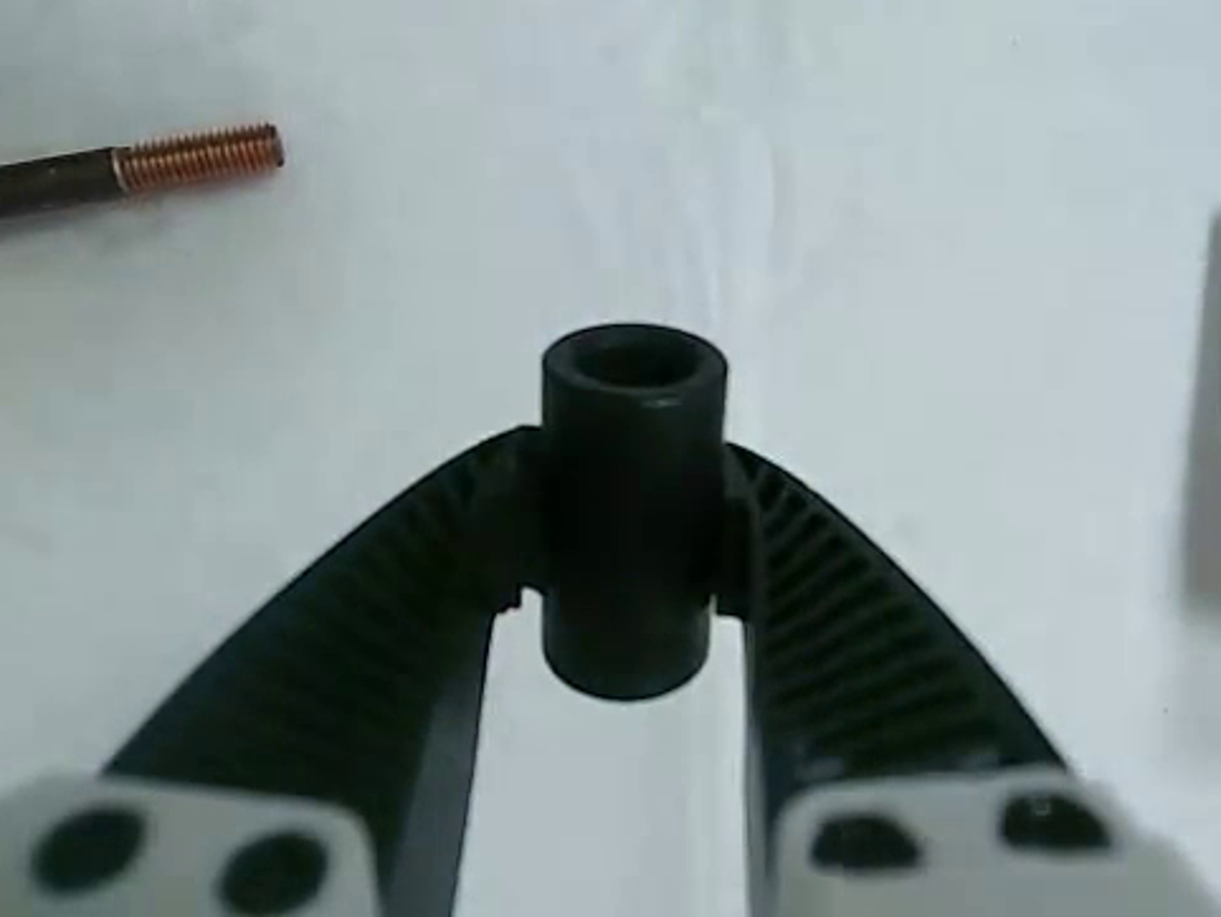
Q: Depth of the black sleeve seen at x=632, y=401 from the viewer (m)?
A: 0.114 m, roughly.
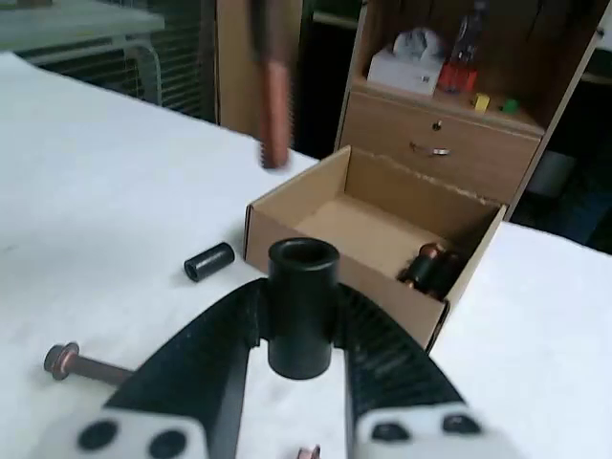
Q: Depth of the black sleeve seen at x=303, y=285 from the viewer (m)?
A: 0.120 m, roughly.
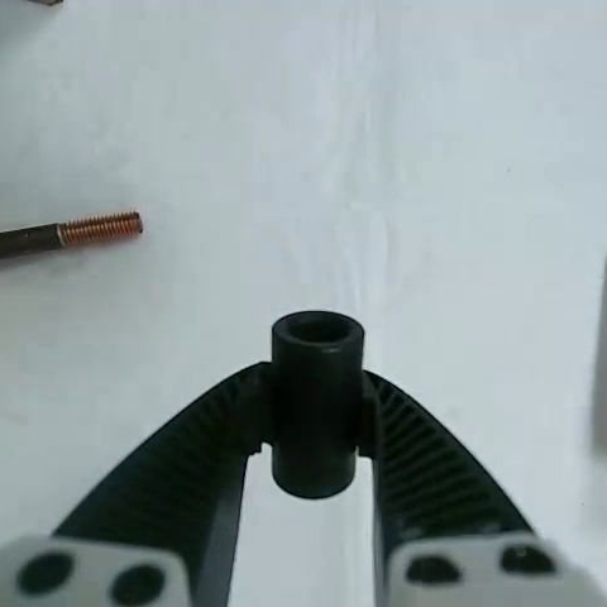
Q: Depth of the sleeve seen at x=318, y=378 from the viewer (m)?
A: 0.117 m, roughly.
